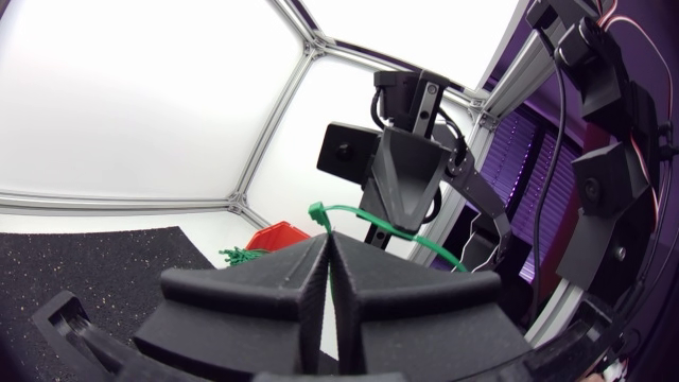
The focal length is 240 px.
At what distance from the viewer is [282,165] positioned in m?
0.939

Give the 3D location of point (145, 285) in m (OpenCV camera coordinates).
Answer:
(-0.361, 0.222, 0.331)

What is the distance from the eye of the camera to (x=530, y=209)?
189.3cm

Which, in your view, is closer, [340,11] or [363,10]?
[363,10]

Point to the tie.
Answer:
[365, 216]

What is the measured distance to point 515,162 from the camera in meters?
2.104

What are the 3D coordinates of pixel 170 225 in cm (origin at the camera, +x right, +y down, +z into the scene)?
(-47.2, 15.6, 58.8)

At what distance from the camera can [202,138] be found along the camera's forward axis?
0.696 meters

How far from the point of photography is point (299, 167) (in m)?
0.914

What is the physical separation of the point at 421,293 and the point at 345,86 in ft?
2.997

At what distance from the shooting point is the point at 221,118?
0.729 metres

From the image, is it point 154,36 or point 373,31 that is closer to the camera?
point 154,36

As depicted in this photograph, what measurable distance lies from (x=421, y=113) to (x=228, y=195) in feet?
3.074

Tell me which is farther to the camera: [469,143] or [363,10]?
[469,143]

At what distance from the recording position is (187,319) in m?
0.031

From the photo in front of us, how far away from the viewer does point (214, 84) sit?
0.637 metres

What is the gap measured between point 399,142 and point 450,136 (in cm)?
14.3

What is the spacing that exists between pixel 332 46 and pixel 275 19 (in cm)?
27.2
